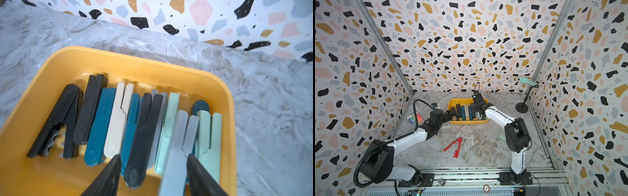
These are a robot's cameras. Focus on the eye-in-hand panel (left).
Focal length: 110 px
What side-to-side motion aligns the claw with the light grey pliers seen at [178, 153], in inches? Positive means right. 1.4
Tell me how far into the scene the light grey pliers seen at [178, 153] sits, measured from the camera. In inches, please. 6.6
